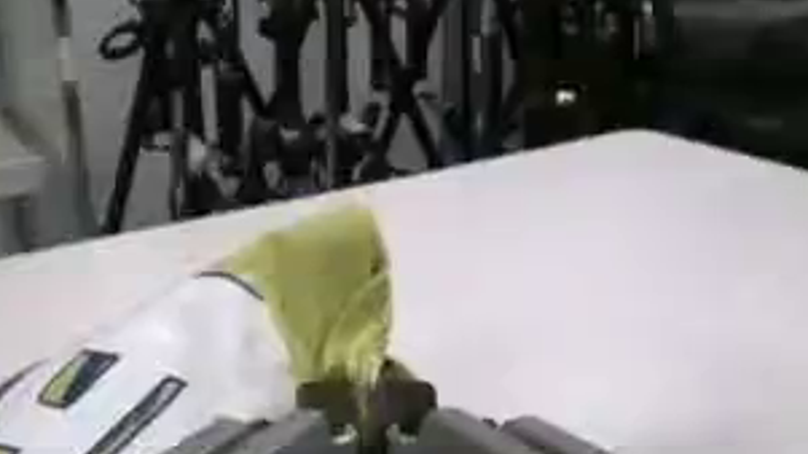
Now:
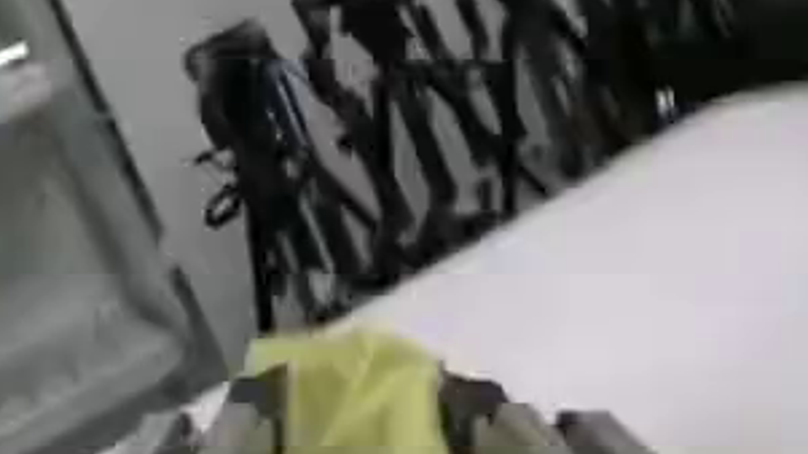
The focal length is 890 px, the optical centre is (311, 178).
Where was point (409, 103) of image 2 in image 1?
[335, 8]
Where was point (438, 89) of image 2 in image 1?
[365, 4]
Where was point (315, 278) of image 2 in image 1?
[193, 144]
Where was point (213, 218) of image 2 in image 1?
[108, 49]
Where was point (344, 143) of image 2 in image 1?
[264, 24]
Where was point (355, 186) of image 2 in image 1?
[258, 68]
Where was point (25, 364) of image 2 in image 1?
out of view
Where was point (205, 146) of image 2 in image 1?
out of view
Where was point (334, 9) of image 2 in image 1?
out of view
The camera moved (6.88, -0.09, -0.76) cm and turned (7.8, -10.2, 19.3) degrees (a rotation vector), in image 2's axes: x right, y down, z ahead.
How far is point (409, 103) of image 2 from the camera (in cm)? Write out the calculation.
Same point in image 1: (335, 8)
Lens distortion: small
With the camera's turn undone = (335, 8) rotated by (-7.8, 10.2, -19.3) degrees = (454, 103)
Disparity in x = 454 - 409 = 45 px
Pixels from centre = 454 - 311 = 143 px
Depth = (focal length × move right - pixels from centre × move ahead) / disparity = (890 × 6.88 - 143 × (-0.76)) / 45 = (6123.2 - (-108.68)) / 45 = 6231.88 / 45 = 138.5 cm
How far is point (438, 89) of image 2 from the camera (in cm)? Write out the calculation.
Same point in image 1: (365, 4)
Lens distortion: small
With the camera's turn undone = (365, 4) rotated by (-7.8, 10.2, -19.3) degrees = (481, 88)
Disparity in x = 481 - 438 = 43 px
Pixels from centre = 481 - 311 = 170 px
Depth = (focal length × move right - pixels from centre × move ahead) / disparity = (890 × 6.88 - 170 × (-0.76)) / 43 = (6123.2 - (-129.2)) / 43 = 6252.4 / 43 = 145.4 cm
